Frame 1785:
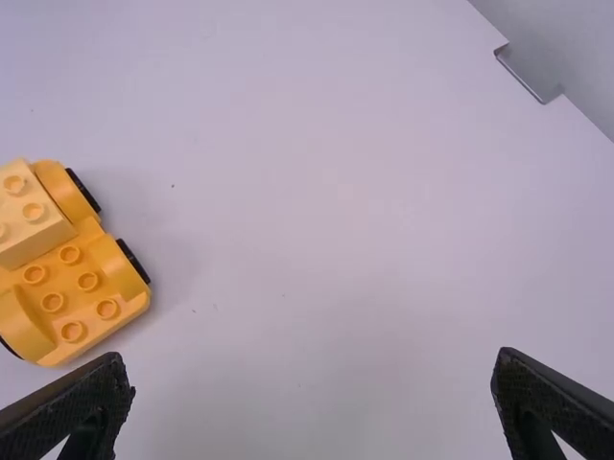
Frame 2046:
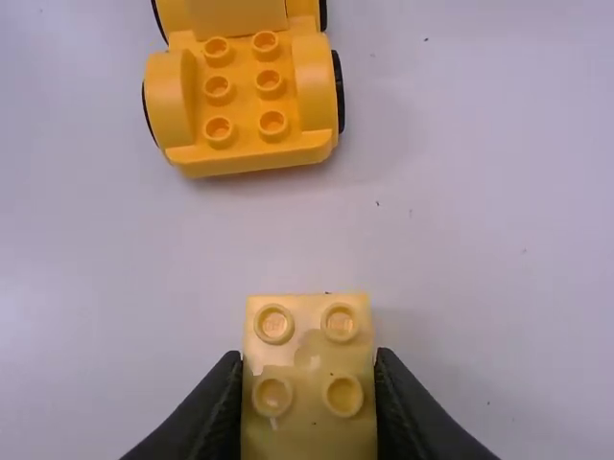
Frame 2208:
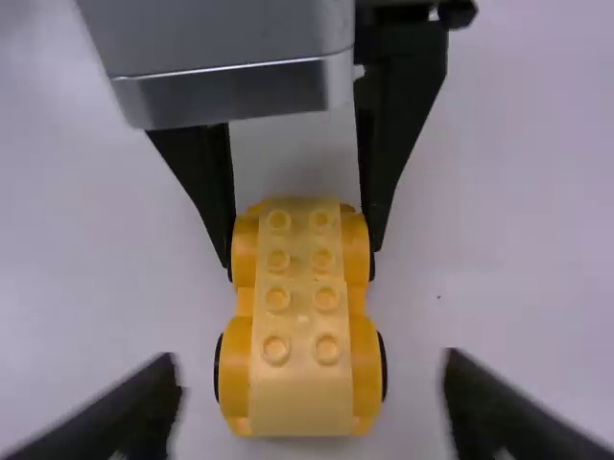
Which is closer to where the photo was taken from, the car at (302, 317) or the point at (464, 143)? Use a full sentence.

In this photo, of the car at (302, 317) and the point at (464, 143), the one closer to the camera is the car at (302, 317).

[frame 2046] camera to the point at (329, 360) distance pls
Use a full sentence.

From the lens, the point at (329, 360) is about 8.9 cm away.

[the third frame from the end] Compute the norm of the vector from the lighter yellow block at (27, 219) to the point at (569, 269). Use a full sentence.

A string stretched from the lighter yellow block at (27, 219) to the point at (569, 269) would measure 31.2 cm.

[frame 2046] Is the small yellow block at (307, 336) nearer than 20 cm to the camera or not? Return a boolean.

true

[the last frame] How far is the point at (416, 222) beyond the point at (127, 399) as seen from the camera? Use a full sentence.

Behind the point at (127, 399), at a greater camera distance, sits the point at (416, 222), by 11.8 cm.

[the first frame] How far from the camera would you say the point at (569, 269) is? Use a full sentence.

The estimated depth of the point at (569, 269) from the camera is 25.3 cm.

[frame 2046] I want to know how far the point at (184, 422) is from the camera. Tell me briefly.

The point at (184, 422) is at a depth of 6.1 cm.

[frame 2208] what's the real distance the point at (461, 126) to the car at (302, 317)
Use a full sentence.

The direct distance between the point at (461, 126) and the car at (302, 317) works out to 16.0 cm.

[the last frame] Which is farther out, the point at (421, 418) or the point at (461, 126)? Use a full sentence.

Measured from the camera, the farther of the point at (421, 418) and the point at (461, 126) is the point at (461, 126).

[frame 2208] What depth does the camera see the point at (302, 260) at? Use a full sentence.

From the look of it, the point at (302, 260) is 13.5 cm from the camera.

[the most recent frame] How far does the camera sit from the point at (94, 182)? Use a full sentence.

The point at (94, 182) has a depth from the camera of 20.2 cm.

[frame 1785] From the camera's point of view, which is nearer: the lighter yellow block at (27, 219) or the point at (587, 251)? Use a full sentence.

For the lighter yellow block at (27, 219) versus the point at (587, 251), closer to the camera is the lighter yellow block at (27, 219).

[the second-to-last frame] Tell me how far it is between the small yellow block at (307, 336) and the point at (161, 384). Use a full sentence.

The segment joining the small yellow block at (307, 336) and the point at (161, 384) has a length of 4.9 cm.

